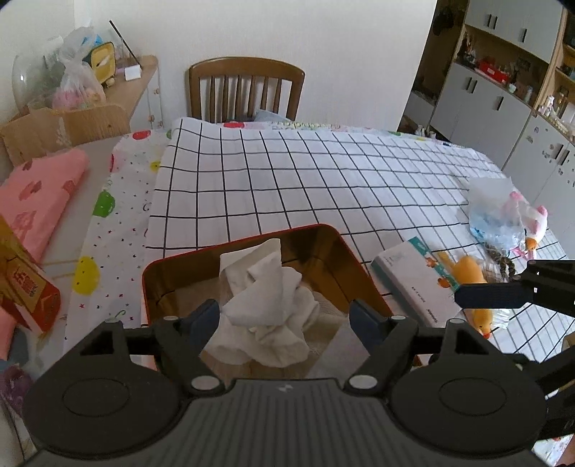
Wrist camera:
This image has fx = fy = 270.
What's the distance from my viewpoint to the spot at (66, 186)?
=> 11.9in
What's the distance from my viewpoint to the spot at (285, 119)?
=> 40.0in
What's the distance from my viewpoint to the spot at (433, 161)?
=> 21.3in
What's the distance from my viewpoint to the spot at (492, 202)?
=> 16.3in
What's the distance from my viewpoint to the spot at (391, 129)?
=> 56.4in
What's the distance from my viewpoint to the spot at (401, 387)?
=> 2.1in
